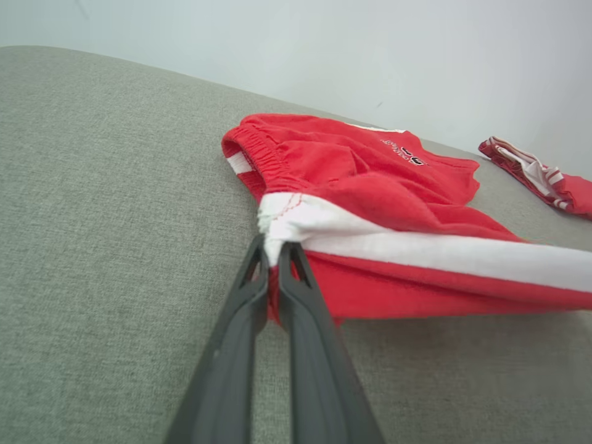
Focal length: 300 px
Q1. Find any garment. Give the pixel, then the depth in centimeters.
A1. (367, 204), 12.4 cm

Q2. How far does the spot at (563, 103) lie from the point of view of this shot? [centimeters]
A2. 65.5

